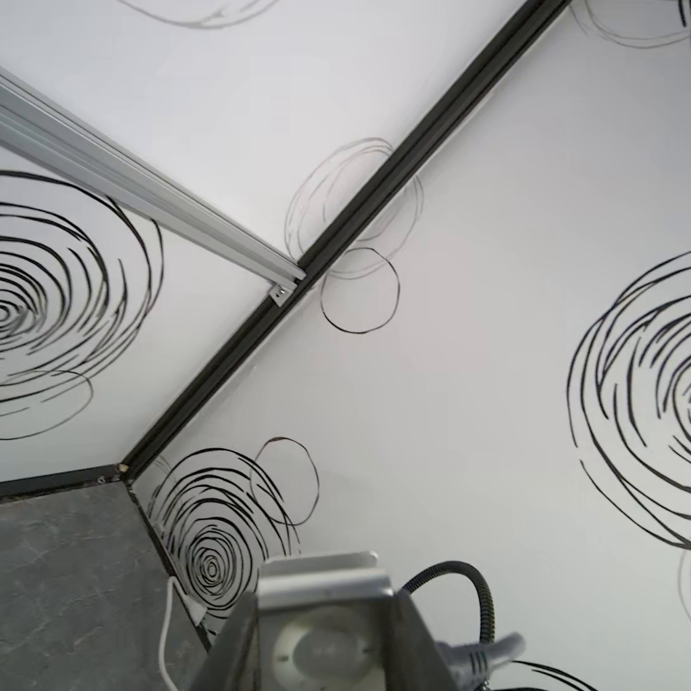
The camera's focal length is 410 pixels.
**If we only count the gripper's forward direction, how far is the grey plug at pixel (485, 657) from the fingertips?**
0.8 centimeters

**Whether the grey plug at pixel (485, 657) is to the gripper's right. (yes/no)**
yes

